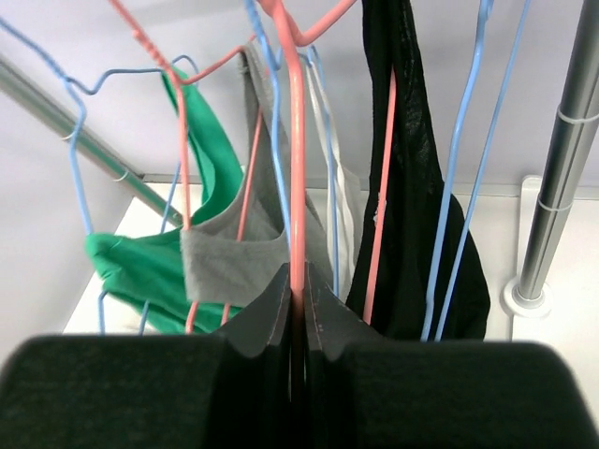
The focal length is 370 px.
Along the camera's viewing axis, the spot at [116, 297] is 11.4 in out.
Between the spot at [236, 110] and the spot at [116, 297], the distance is 16.3 in.
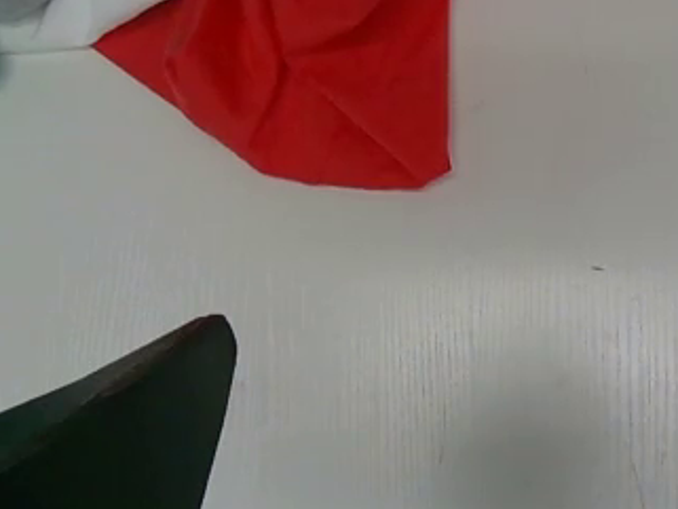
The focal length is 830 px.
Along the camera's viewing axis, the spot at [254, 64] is 16.4 in out.
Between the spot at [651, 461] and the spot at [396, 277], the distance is 6.0 in.
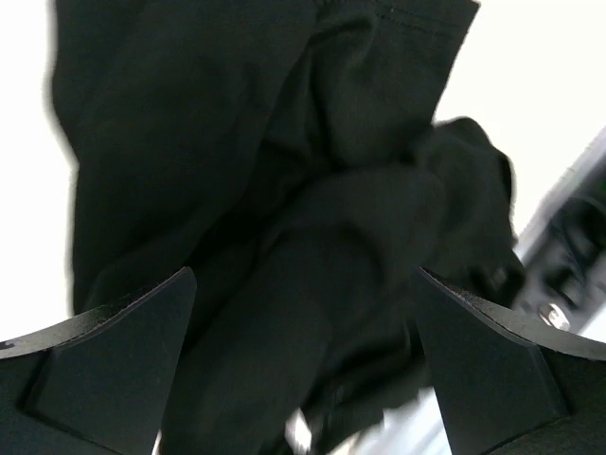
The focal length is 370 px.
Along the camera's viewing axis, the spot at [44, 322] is 8.4 in out.
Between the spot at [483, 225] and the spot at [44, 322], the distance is 10.0 in.
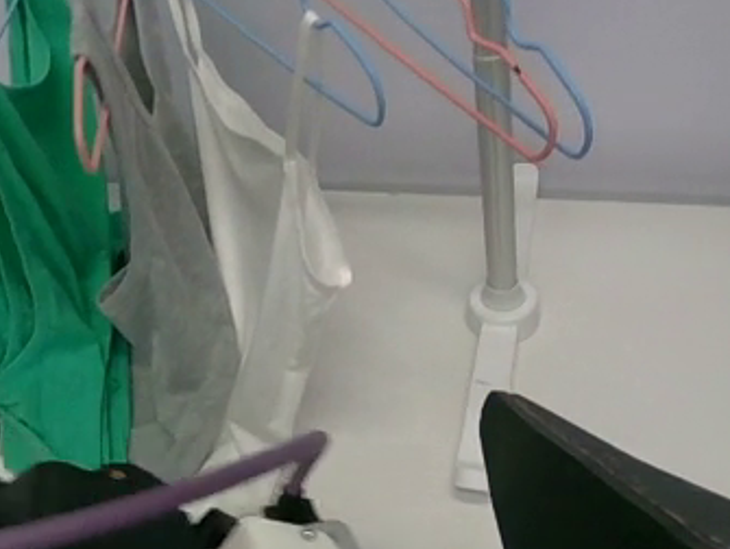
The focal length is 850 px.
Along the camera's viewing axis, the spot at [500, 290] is 28.4 in out.
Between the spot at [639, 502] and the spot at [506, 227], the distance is 23.2 in.
